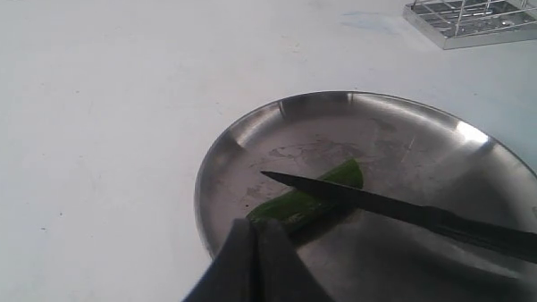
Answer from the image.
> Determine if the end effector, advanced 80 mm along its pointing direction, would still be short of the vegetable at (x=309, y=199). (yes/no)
Yes
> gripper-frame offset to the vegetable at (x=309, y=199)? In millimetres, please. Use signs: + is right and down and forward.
(+40, +79, +171)
